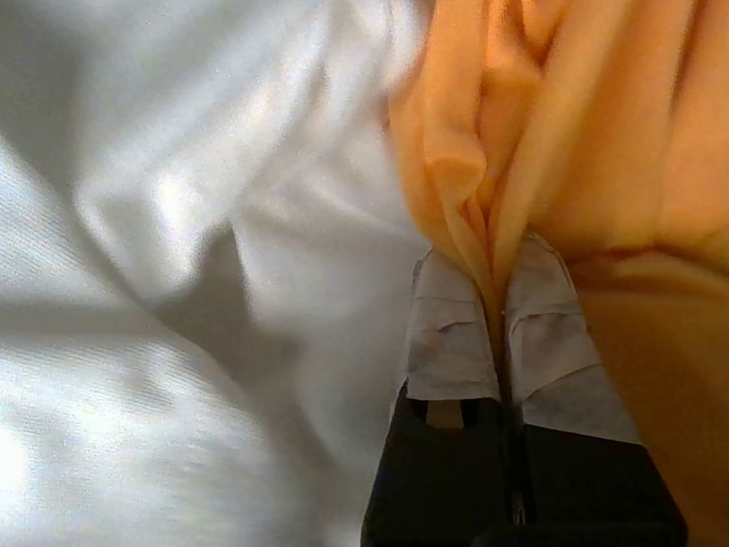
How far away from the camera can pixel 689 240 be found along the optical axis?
0.414 ft

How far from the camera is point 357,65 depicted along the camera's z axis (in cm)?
12.4

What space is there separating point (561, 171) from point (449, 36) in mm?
37

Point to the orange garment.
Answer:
(598,124)

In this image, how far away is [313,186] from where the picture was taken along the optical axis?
0.137 meters

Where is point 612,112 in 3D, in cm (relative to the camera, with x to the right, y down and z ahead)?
(5.4, -3.5, 12.0)

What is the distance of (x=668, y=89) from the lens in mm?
118

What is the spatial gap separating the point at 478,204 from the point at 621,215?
0.111ft

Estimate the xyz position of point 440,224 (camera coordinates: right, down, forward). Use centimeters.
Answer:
(1.7, -1.1, 12.4)

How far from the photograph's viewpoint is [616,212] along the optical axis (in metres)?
0.125

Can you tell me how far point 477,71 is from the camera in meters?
0.119

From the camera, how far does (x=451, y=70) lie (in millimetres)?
119

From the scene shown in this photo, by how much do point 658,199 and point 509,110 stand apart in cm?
4.0

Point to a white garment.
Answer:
(86, 214)

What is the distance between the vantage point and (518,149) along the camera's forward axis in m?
0.120

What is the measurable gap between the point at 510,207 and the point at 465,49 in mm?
34
